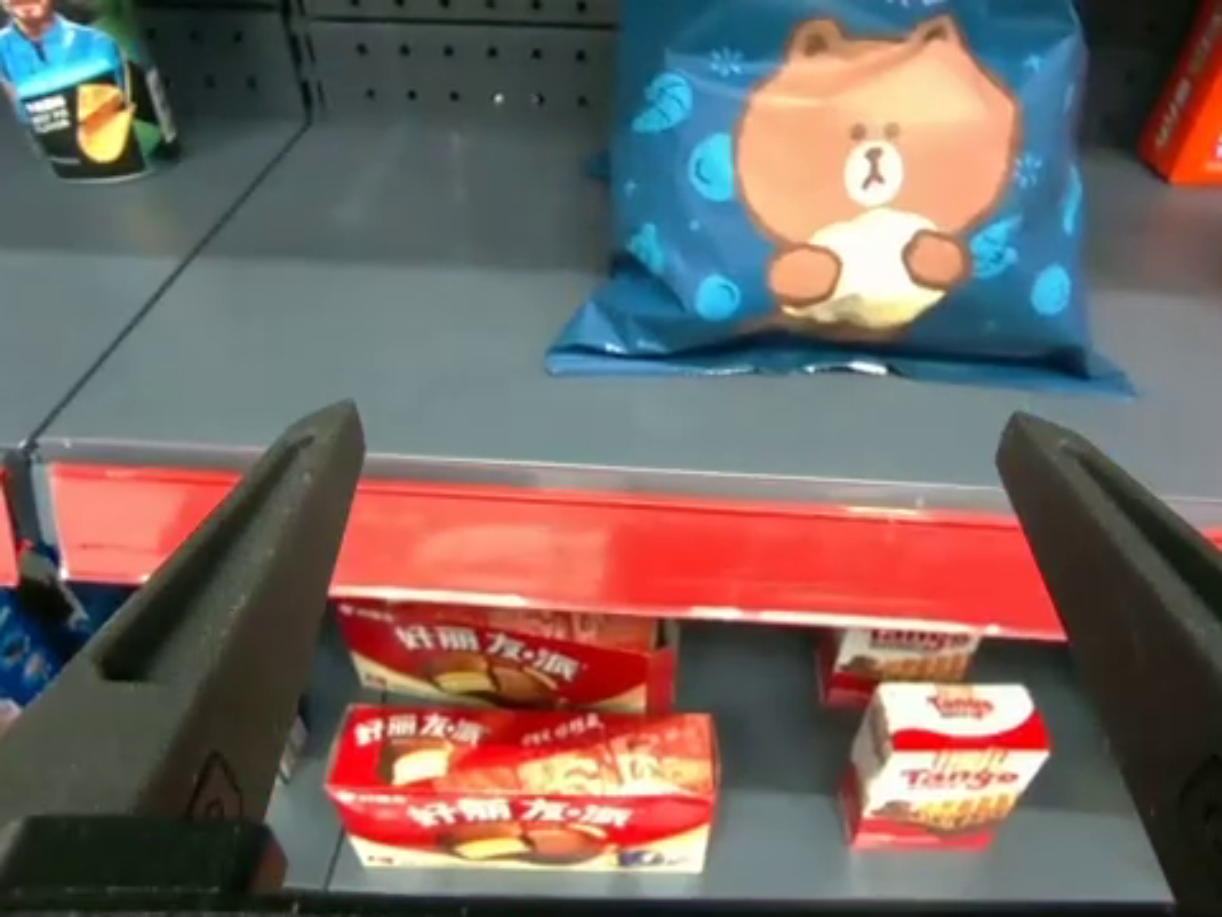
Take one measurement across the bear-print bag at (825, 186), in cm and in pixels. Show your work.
True size ≈ 15.4 cm
Endpoints: (610, 180), (1081, 195)
Size in the image = √((1081 - 610)² + (195 - 180)²) = 471 px
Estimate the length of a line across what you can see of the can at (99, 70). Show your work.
True size ≈ 6.4 cm
Endpoints: (12, 102), (148, 53)
Size in the image = √((148 - 12)² + (102 - 53)²) = 145 px
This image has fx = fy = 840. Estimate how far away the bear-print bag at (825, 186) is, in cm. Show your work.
Depth = focal length · true size / size in the image = 840 · 15.4 / 471 = 27.5 cm
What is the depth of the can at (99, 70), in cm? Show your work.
Depth = focal length · true size / size in the image = 840 · 6.4 / 145 = 37.1 cm
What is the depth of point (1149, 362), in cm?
31.0
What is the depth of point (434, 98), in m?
0.47
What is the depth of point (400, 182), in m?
0.41
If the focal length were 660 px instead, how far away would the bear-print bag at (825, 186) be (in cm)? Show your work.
Depth = focal length · true size / size in the image = 660 · 15.4 / 471 = 21.6 cm
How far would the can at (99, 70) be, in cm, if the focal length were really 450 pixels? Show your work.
Depth = focal length · true size / size in the image = 450 · 6.4 / 145 = 19.9 cm
